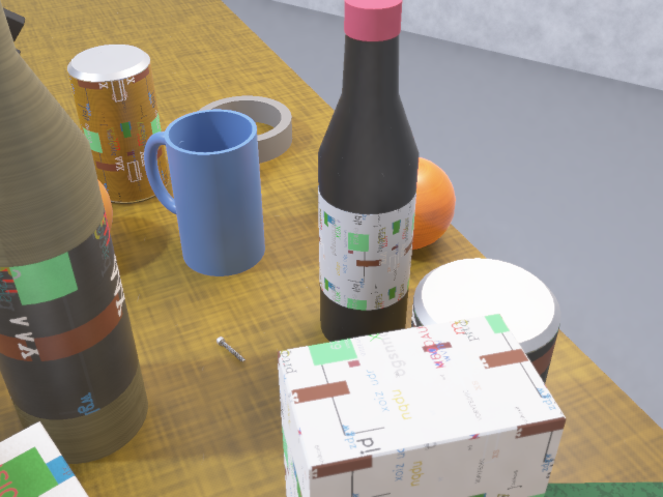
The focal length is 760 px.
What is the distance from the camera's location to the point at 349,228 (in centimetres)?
44.9

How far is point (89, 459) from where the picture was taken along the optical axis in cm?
44.0

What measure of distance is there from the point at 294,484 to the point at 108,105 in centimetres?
38.5

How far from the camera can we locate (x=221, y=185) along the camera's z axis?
1.727 ft

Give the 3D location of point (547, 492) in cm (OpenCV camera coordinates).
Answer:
(10.8, 12.2, 38.3)

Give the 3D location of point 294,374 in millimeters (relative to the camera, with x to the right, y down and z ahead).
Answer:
(-14, 48, 289)

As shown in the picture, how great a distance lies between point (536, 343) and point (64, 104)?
2.024 ft

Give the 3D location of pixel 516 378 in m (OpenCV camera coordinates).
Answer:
(0.069, 0.049, 0.288)

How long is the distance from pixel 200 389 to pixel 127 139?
0.773ft

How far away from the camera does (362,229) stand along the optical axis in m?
0.45

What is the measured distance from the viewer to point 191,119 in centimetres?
55.6

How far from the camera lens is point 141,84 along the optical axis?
0.60 metres

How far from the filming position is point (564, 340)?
0.52 m

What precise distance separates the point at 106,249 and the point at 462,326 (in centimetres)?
18.8

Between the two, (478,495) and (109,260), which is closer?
(478,495)

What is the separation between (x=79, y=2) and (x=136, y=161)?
0.54 metres

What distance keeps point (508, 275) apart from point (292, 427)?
16.9cm

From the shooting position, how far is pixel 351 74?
408mm

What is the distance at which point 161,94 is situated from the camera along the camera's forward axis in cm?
82.0
